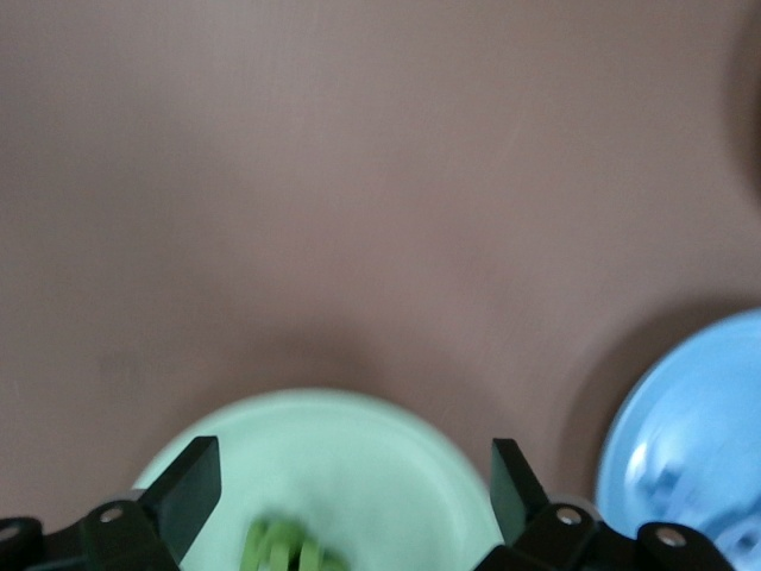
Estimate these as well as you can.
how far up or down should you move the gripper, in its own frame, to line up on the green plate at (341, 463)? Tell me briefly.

It's 3.5 centimeters down.

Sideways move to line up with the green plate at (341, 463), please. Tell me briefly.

Maybe 1.2 centimeters left.

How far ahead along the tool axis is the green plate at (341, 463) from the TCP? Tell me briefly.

It's 7.4 centimeters.

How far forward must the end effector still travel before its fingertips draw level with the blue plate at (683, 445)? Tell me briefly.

Estimated 8.1 centimeters.

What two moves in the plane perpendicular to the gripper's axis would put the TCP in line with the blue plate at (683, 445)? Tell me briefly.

It's 17.2 centimeters right and 2.9 centimeters down.

